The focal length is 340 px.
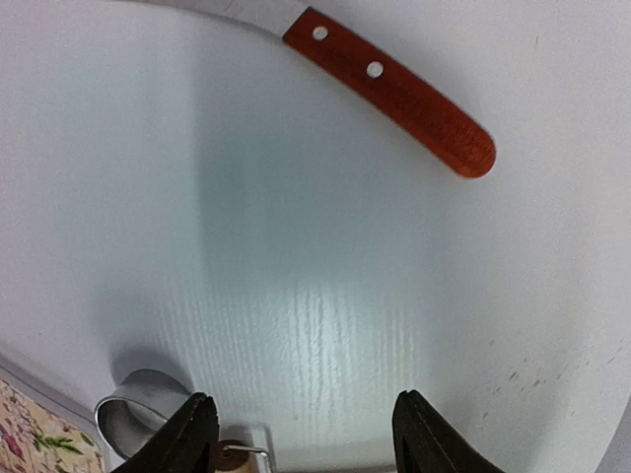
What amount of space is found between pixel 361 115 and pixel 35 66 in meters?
0.21

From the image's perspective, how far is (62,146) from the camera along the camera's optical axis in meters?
0.16

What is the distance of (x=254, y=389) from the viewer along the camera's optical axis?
187 mm

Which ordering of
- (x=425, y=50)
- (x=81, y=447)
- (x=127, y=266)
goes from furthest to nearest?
(x=81, y=447)
(x=127, y=266)
(x=425, y=50)

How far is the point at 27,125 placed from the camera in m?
0.16

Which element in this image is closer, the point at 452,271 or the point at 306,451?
the point at 452,271

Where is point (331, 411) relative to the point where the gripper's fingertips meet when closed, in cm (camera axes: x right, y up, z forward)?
(1.2, -5.5, 9.5)

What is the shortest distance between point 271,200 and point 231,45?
0.09 metres

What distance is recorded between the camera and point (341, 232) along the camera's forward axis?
170 mm

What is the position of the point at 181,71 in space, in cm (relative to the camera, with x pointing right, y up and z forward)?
(-6.7, 8.7, 15.7)

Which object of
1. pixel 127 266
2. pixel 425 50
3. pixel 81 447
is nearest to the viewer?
pixel 425 50

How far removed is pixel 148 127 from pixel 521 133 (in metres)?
0.20

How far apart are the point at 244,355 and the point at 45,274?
0.14 metres

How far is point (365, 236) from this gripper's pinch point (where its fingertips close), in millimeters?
96

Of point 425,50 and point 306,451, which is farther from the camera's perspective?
point 306,451

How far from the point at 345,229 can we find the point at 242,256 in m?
0.06

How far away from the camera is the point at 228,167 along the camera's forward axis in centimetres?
16.5

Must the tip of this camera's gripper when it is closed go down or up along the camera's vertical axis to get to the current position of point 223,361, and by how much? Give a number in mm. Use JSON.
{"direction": "down", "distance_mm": 21}

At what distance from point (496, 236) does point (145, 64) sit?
0.708ft

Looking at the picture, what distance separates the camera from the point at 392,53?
153 millimetres

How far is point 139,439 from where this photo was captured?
0.596ft

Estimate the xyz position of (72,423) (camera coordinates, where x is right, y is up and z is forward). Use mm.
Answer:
(-187, -148, 196)

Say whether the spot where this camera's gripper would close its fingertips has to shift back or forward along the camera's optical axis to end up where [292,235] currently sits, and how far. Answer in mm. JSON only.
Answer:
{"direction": "forward", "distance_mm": 77}

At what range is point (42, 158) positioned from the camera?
0.17 m

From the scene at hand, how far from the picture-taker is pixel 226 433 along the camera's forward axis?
194 millimetres

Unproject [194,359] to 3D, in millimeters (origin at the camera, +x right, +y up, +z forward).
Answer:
(-67, -72, 184)

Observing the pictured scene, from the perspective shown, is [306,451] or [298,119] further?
[306,451]
